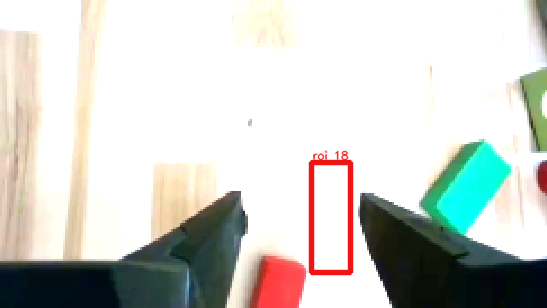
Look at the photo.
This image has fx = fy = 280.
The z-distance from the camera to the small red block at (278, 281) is 150 millimetres.
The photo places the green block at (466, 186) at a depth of 177 millimetres.
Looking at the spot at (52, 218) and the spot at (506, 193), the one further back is the spot at (506, 193).
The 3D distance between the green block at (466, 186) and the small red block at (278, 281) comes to 133 millimetres.
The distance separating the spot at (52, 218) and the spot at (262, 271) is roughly 117 millimetres.
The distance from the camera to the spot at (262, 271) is 155 millimetres.
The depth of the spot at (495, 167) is 182 millimetres.
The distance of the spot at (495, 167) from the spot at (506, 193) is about 33 millimetres.
